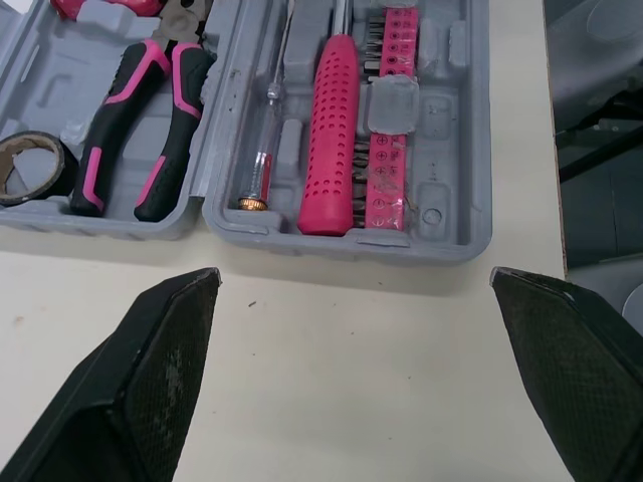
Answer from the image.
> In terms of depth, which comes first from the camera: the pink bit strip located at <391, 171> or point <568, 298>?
Point <568, 298>.
